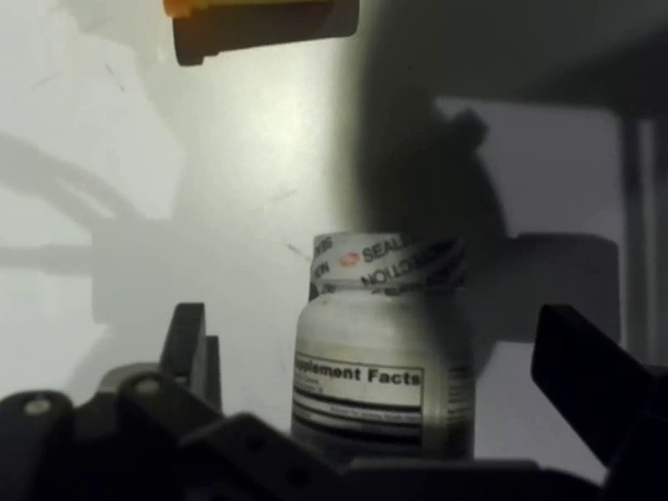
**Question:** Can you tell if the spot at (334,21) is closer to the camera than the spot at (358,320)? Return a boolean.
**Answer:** false

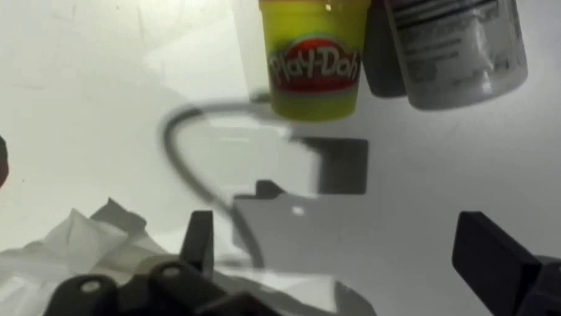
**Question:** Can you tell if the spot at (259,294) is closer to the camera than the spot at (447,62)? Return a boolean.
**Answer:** false

